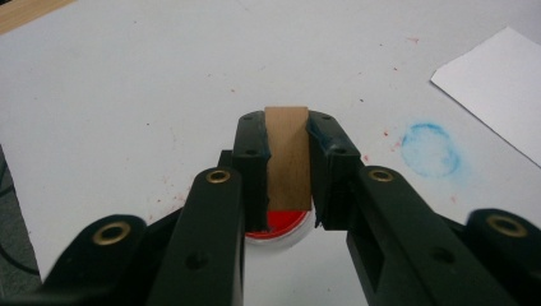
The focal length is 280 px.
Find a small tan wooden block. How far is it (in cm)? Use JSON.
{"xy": [287, 156], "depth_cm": 10.0}
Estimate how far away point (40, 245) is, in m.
0.216
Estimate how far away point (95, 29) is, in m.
0.312
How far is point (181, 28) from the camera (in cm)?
30.2
